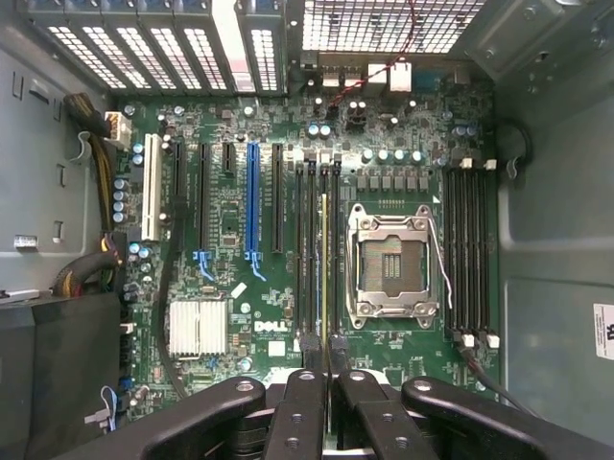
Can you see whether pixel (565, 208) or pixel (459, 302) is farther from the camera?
pixel (459, 302)

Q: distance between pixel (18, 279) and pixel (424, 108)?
31.8 cm

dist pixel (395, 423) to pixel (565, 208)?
22.7 cm

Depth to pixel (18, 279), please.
21.3 cm

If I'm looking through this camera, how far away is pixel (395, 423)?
8.3 cm

